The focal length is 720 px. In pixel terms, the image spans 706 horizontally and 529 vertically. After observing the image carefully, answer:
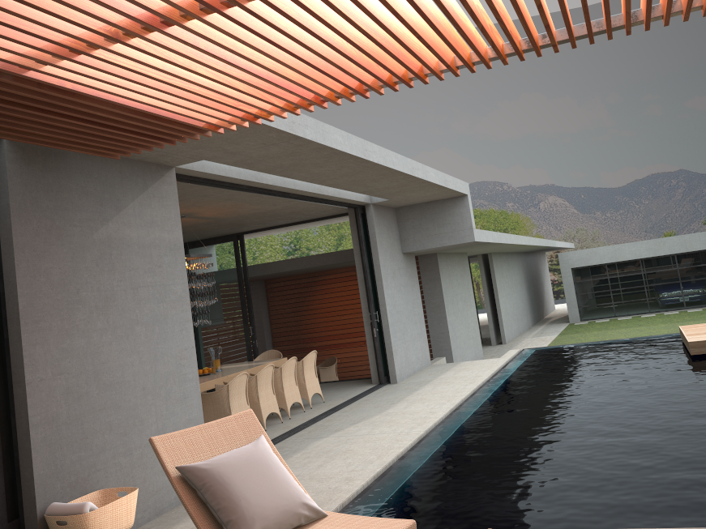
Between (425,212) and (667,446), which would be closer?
(667,446)

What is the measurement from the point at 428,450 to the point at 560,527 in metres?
2.76

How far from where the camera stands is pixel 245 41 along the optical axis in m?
3.65

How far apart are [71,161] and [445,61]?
340 centimetres

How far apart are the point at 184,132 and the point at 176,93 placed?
1051mm

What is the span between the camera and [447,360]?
55.4 ft

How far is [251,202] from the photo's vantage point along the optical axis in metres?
10.9

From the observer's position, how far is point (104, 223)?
6333mm

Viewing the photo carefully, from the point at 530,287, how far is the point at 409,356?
18.0m

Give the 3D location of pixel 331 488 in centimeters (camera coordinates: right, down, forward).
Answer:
(-19, 201, 664)

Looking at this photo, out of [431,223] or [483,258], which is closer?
[431,223]

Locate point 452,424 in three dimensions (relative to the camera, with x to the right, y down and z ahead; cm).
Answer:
(119, 190, 874)

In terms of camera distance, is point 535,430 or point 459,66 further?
point 535,430

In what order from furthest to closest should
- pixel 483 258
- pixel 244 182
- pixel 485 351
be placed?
pixel 483 258
pixel 485 351
pixel 244 182

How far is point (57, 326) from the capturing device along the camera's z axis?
5.69m

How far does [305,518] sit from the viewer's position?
3757mm

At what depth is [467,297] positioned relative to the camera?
62.9 ft

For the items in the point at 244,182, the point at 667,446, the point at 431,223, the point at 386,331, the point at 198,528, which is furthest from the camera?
the point at 431,223

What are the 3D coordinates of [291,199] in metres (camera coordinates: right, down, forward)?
(-0.96, -1.01, 11.13)

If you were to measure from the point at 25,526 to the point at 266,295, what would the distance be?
1367 cm

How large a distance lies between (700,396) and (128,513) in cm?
627

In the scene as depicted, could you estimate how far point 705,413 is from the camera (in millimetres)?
7431

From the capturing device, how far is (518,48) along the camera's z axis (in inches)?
173
